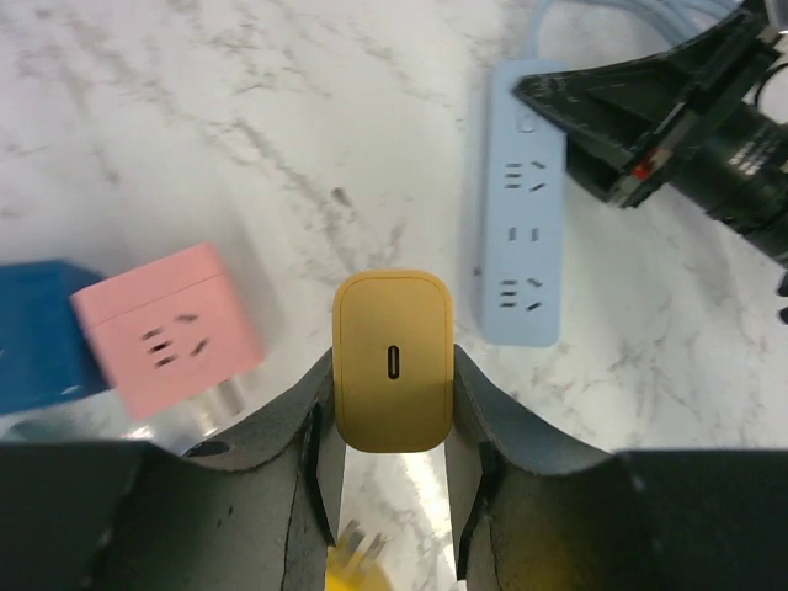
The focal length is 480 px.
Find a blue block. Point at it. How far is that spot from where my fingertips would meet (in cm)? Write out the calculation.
Where the fingertips would meet: pixel (395, 357), depth: about 14.9 cm
Blue block: pixel (37, 333), depth: about 18.8 cm
Ahead = object depth - fingertip depth = 18.8 - 14.9 = 3.9 cm
Right of the fingertips: about -14.2 cm
Down from the fingertips: about -0.4 cm
Distance = sqrt(ahead^2 + right^2 + down^2) = sqrt(3.9^2 + (-14.2)^2 + (-0.4)^2) = 14.7 cm
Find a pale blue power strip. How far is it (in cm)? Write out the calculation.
Location: (522, 203)
Edge pixels: (518, 345), (528, 57)
Size in the image = sqrt((528 - 518)^2 + (345 - 57)^2) = 288 px
True size: about 17.6 cm
Distance = focal length * true size / size in the image = 480 * 17.6 / 288 = 29.3 cm
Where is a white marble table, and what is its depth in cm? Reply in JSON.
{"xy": [246, 123], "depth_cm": 27.5}
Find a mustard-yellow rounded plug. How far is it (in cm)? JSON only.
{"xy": [394, 361], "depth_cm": 11.4}
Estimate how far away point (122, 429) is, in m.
0.246
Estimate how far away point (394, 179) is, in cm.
29.6
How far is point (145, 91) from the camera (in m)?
0.262
